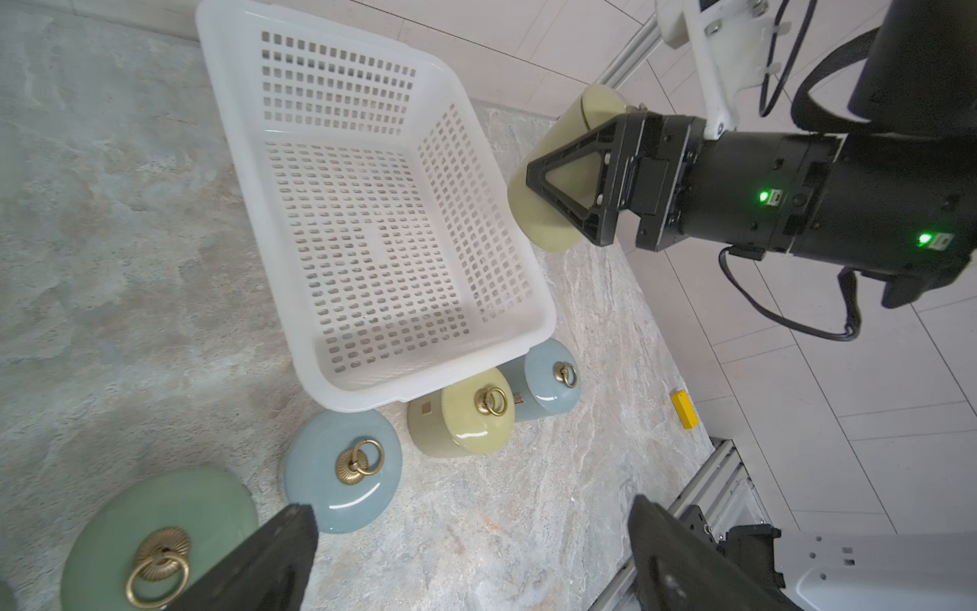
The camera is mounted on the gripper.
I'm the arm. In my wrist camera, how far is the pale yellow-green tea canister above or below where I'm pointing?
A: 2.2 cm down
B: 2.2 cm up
B
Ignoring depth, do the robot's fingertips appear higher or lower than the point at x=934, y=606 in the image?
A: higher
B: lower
A
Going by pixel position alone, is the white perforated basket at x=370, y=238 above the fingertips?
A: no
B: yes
B
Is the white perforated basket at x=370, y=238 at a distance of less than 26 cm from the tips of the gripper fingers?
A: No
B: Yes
A
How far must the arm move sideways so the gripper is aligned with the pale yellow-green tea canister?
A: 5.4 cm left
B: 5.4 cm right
B
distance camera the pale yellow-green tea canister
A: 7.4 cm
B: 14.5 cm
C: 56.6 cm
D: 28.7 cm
D
